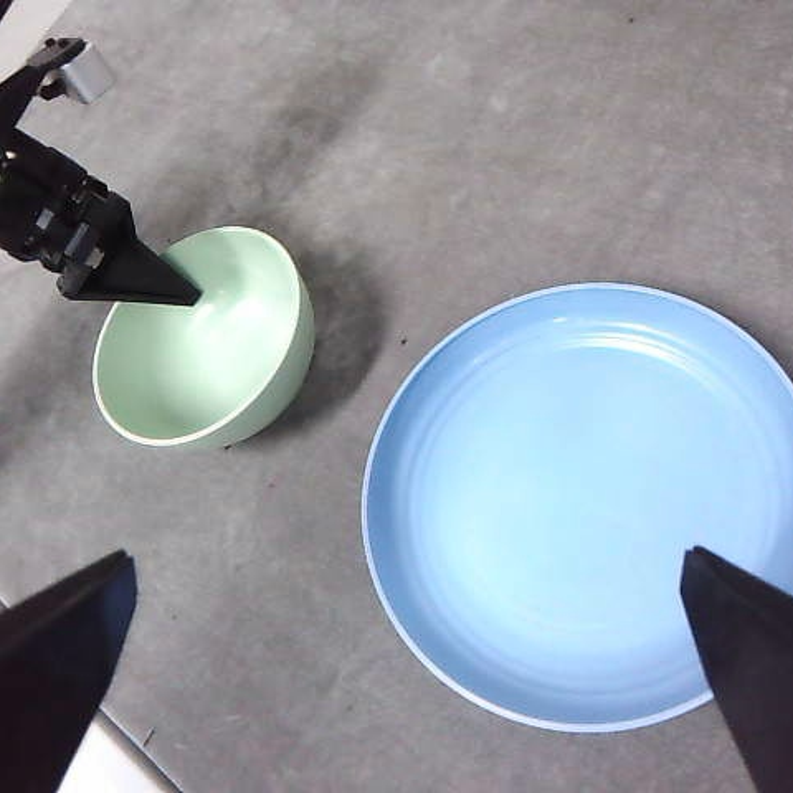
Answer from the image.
Prompt: For a person standing where the camera is and facing the same way, which hand, left or right, is farther from the blue plate at 595,430?
Response: Left.

Prompt: Is the strip of image to the left of the bowl at 199,375 wider than the strip to its right?
Response: No.

